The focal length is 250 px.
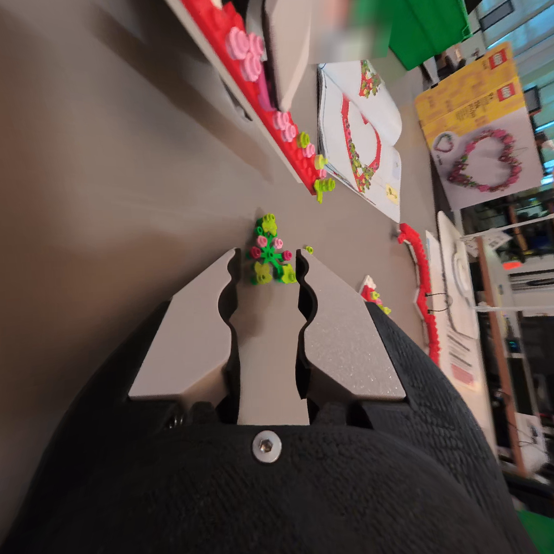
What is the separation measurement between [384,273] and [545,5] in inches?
307.61

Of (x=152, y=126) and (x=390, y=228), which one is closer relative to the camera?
(x=152, y=126)

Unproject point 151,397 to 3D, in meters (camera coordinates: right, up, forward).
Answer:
(-0.032, -0.031, 0.063)

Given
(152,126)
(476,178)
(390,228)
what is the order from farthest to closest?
(476,178)
(390,228)
(152,126)

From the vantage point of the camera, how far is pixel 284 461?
0.049 meters

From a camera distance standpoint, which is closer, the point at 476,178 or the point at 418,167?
the point at 418,167

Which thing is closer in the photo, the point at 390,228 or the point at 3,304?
the point at 3,304

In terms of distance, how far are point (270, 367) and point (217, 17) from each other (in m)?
0.160

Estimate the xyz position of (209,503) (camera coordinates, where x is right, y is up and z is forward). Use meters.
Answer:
(-0.012, -0.039, 0.043)

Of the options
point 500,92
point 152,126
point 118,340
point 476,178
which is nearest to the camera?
point 118,340

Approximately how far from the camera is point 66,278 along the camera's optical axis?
0.321 feet

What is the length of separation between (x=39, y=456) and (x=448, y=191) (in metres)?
0.689

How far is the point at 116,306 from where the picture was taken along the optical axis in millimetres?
108

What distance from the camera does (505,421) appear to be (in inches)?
49.91

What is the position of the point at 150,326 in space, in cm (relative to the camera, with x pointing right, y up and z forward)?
(-4.3, -1.7, 8.3)

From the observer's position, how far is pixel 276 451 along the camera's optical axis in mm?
52

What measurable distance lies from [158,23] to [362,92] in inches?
9.75

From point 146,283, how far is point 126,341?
0.047 m

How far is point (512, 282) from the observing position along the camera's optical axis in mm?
4962

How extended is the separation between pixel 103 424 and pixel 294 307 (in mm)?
137

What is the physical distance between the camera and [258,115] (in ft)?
0.318

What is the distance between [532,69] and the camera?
491.9 cm

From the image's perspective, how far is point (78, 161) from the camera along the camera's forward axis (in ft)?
0.351
